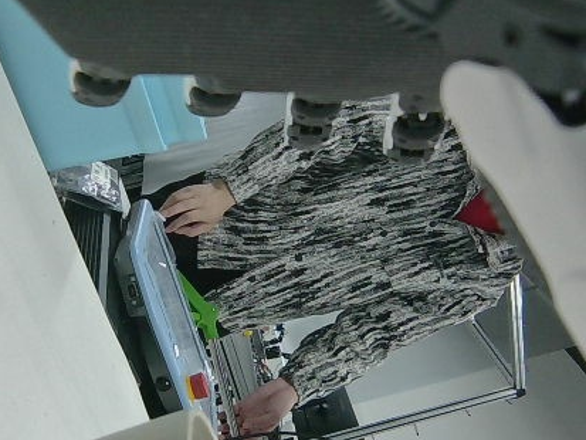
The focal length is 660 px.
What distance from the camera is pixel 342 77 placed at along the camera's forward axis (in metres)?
0.10

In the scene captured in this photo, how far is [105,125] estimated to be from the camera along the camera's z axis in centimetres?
51.2

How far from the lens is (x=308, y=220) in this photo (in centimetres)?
129.0

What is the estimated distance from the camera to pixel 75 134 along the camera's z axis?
1.681 ft

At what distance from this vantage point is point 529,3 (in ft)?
0.21

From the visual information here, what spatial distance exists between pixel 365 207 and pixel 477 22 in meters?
1.23

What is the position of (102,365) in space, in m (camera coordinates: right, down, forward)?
(-0.169, 0.129, 0.567)

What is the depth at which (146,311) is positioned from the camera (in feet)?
2.35

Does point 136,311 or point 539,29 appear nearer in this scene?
point 539,29

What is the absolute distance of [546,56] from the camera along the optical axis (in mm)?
68

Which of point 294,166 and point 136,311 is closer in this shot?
point 136,311

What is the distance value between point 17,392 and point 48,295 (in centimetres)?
10.6

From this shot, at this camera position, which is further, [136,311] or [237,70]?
[136,311]

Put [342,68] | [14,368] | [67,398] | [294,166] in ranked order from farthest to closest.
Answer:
[294,166] → [67,398] → [14,368] → [342,68]

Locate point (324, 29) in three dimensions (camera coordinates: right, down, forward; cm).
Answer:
(0.4, -2.4, 8.5)

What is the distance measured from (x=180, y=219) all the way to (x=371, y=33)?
1.16 m

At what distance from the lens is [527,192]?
78 millimetres

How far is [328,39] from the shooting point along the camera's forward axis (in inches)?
3.41

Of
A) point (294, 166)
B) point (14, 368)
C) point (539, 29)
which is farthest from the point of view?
point (294, 166)

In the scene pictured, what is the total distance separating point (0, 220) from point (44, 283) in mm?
72

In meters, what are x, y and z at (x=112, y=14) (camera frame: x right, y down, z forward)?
(-0.023, -0.026, 0.082)

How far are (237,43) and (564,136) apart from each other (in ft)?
0.14
